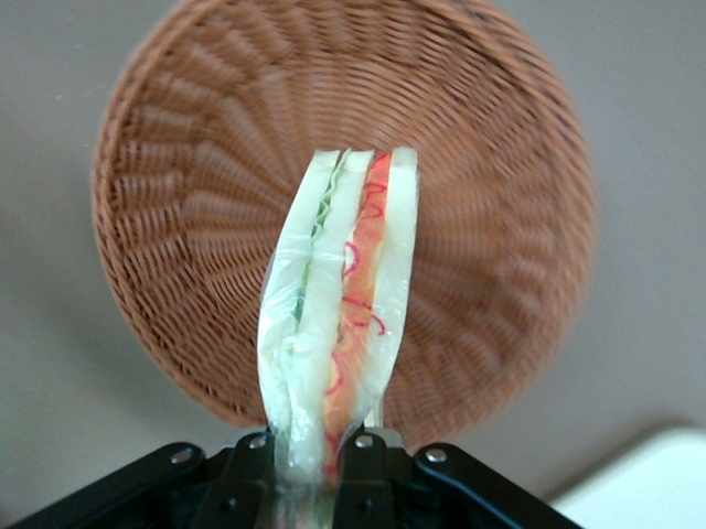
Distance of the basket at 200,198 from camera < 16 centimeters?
no

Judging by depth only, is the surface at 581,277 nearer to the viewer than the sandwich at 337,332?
no

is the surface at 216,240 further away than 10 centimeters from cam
yes

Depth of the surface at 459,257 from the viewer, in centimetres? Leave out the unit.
27.9

